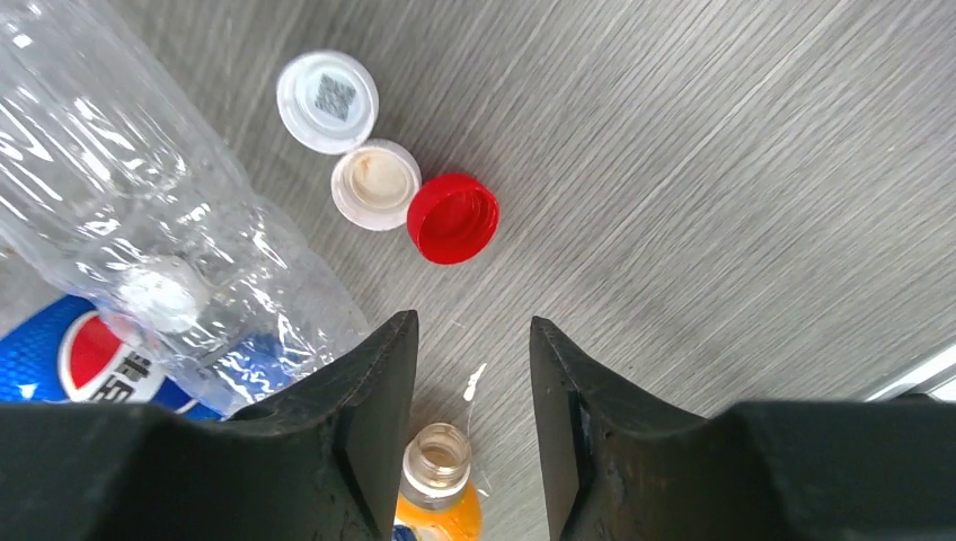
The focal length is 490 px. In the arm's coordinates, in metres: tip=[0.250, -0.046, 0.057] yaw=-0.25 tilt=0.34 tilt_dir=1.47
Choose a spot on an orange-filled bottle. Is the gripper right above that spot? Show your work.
Orange-filled bottle: pixel (440, 506)
Going straight down, the gripper lands at: (480, 248)
Offset right in the picture ≈ -0.015 m
Offset up in the picture ≈ -0.110 m
Picture right, in the arm's axes = (cos(yaw), sin(yaw)) = (cos(-0.25), sin(-0.25)) = (0.969, -0.247)
Picture up, in the arm's axes = (-sin(yaw), cos(yaw)) = (0.247, 0.969)
Move = offset right × picture right + offset up × picture up = -0.015 × (0.969, -0.247) + (-0.110) × (0.247, 0.969) = (-0.042, -0.103) m
New position = tip + move = (0.250, -0.046) + (-0.042, -0.103) = (0.208, -0.149) m
Length of the move = √((-0.042)² + (-0.103)²) = 0.111 m
Lined up (within 0.02 m)? 0.111 ≥ 0.02, so no
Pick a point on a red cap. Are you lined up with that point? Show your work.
Red cap: pixel (452, 209)
Going straight down, the gripper lands at: (480, 248)
Offset right in the picture ≈ -0.008 m
Offset up in the picture ≈ 0.021 m
Picture right, in the arm's axes = (cos(yaw), sin(yaw)) = (cos(-0.25), sin(-0.25)) = (0.969, -0.247)
Picture up, in the arm's axes = (-sin(yaw), cos(yaw)) = (0.247, 0.969)
Move = offset right × picture right + offset up × picture up = -0.008 × (0.969, -0.247) + 0.021 × (0.247, 0.969) = (-0.003, 0.022) m
New position = tip + move = (0.250, -0.046) + (-0.003, 0.022) = (0.247, -0.024) m
Length of the move = √((-0.003)² + 0.022²) = 0.022 m
Lined up (within 0.02 m)? 0.022 ≥ 0.02, so no
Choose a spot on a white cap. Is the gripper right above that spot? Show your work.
White cap: pixel (327, 92)
Going straight down, the gripper lands at: (480, 248)
Offset right in the picture ≈ -0.050 m
Offset up in the picture ≈ 0.059 m
Picture right, in the arm's axes = (cos(yaw), sin(yaw)) = (cos(-0.25), sin(-0.25)) = (0.969, -0.247)
Picture up, in the arm's axes = (-sin(yaw), cos(yaw)) = (0.247, 0.969)
Move = offset right × picture right + offset up × picture up = -0.050 × (0.969, -0.247) + 0.059 × (0.247, 0.969) = (-0.034, 0.070) m
New position = tip + move = (0.250, -0.046) + (-0.034, 0.070) = (0.216, 0.024) m
Length of the move = √((-0.034)² + 0.070²) = 0.078 m
Lined up (within 0.02 m)? 0.078 ≥ 0.02, so no
